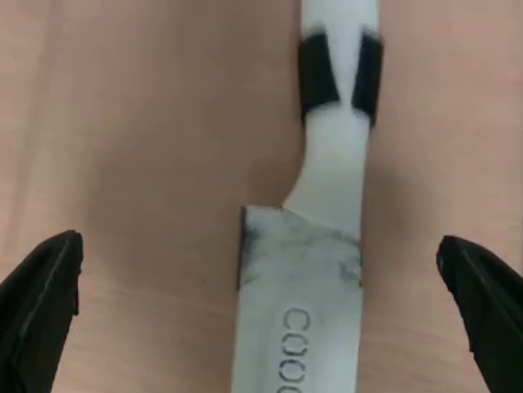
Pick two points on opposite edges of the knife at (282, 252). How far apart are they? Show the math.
Physical size ≈ 4.5 cm
Endpoints: (240, 249), (360, 259)
Apparent size = √((360 - 240)² + (259 - 249)²) = 120 px
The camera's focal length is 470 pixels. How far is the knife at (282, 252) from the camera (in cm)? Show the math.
Depth = focal length × physical size / apparent size = 470 × 4.5 / 120 = 17.6 cm
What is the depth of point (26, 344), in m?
0.09
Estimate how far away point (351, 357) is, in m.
0.17
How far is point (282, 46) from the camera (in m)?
0.21
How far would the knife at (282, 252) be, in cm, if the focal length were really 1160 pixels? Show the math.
Depth = focal length × physical size / apparent size = 1160 × 4.5 / 120 = 43.5 cm
